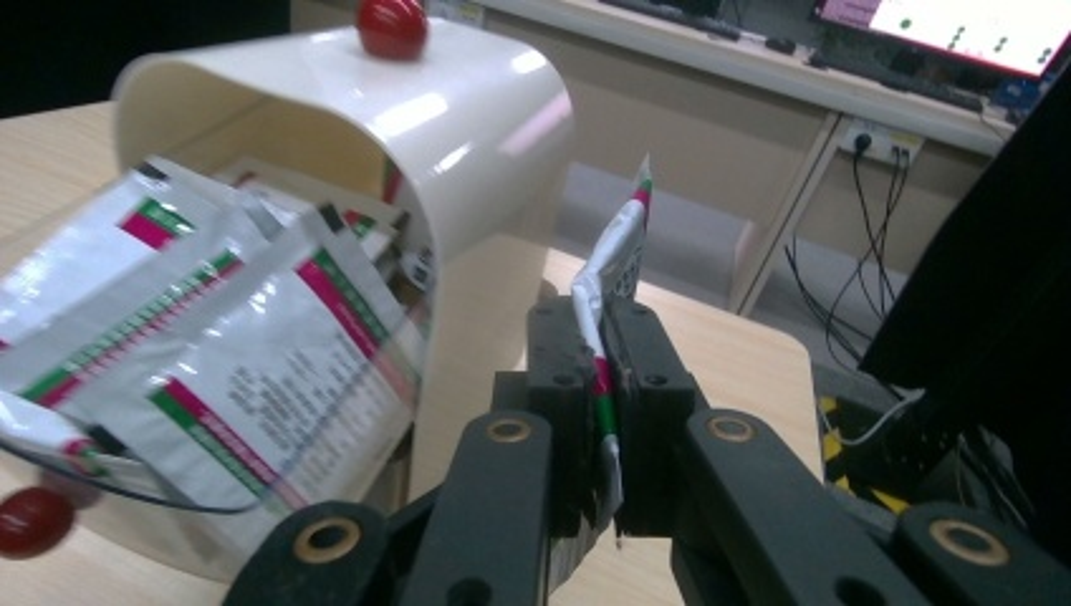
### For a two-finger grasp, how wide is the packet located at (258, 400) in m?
About 0.081 m.

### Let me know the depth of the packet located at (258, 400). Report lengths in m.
About 0.146 m.

